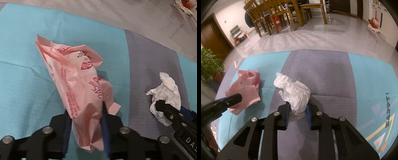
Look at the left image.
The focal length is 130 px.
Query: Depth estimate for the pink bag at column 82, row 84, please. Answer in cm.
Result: 10.8 centimetres
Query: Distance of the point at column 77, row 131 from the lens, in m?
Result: 0.102 metres
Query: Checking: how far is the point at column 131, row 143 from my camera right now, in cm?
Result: 6.6 centimetres
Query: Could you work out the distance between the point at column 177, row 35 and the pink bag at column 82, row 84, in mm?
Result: 1346 millimetres
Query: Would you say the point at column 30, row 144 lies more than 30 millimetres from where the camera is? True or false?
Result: true
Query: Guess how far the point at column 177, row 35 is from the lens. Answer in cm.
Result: 109.4 centimetres
